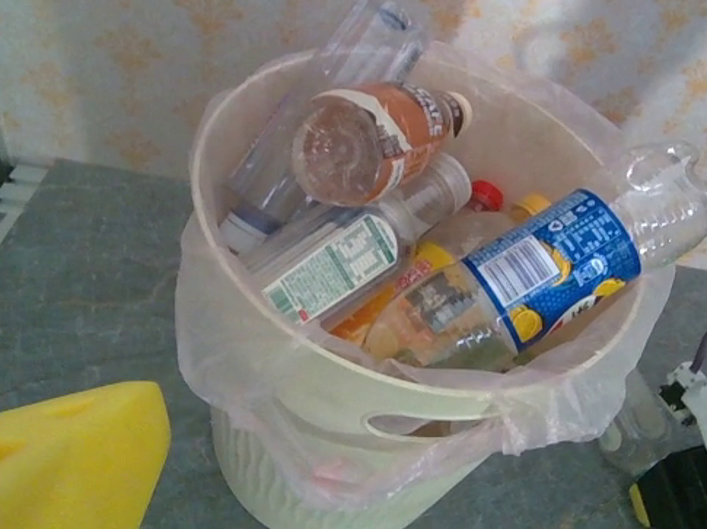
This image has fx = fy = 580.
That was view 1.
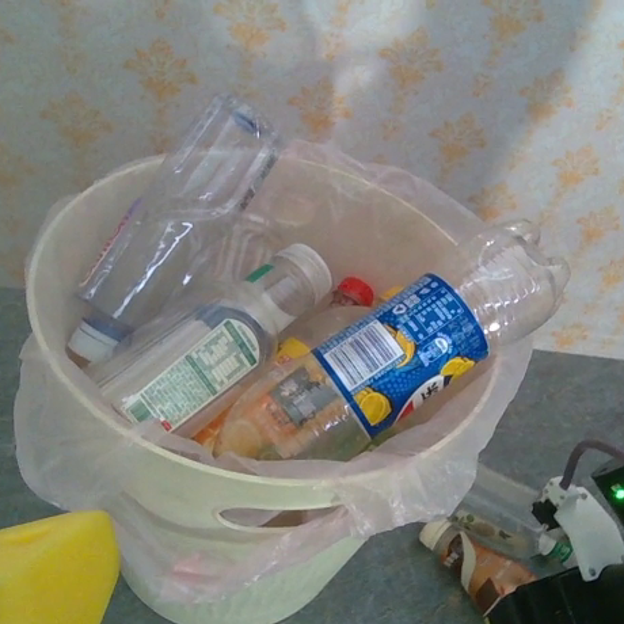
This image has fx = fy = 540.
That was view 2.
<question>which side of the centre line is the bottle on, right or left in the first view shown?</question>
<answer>Right.</answer>
